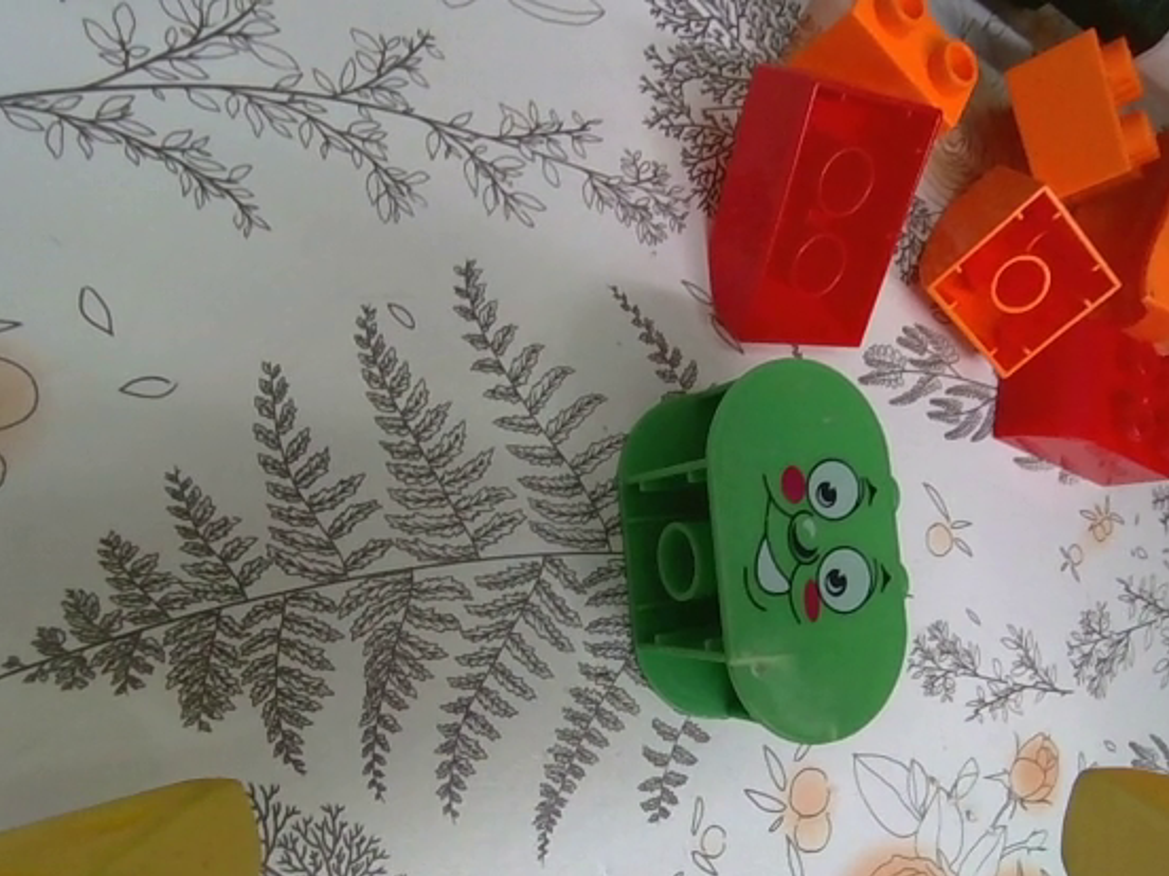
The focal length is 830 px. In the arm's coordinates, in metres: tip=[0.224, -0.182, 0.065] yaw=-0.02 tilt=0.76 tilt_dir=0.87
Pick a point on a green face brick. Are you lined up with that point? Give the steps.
Green face brick: pixel (759, 491)
Spot straight below the gripper: (499, 744)
Error right in the image ≈ 0.030 m
Error up in the image ≈ 0.041 m
Image right, in the arm's axes = (cos(yaw), sin(yaw)) = (cos(-0.02), sin(-0.02)) = (1.000, -0.020)
Image up, in the arm's axes = (-sin(yaw), cos(yaw)) = (0.020, 1.000)
Move = error right × image right + error up × image up = 0.030 × (1.000, -0.020) + 0.041 × (0.020, 1.000) = (0.031, 0.040) m
Goal = tip + move = (0.224, -0.182) + (0.031, 0.040) = (0.255, -0.142) m
Distance to move = √(0.031² + 0.040²) = 0.051 m
Lined up (within 0.02 m)? 0.051 ≥ 0.02, so no
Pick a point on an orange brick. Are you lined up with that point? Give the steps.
Orange brick: pixel (1085, 147)
Spot straight below the gripper: (499, 744)
Error right in the image ≈ 0.124 m
Error up in the image ≈ 0.123 m
Image right, in the arm's axes = (cos(yaw), sin(yaw)) = (cos(-0.02), sin(-0.02)) = (1.000, -0.020)
Image up, in the arm's axes = (-sin(yaw), cos(yaw)) = (0.020, 1.000)
Move = error right × image right + error up × image up = 0.124 × (1.000, -0.020) + 0.123 × (0.020, 1.000) = (0.126, 0.121) m
Goal = tip + move = (0.224, -0.182) + (0.126, 0.121) = (0.350, -0.061) m
Distance to move = √(0.126² + 0.121²) = 0.175 m
Lined up (within 0.02 m)? 0.175 ≥ 0.02, so no
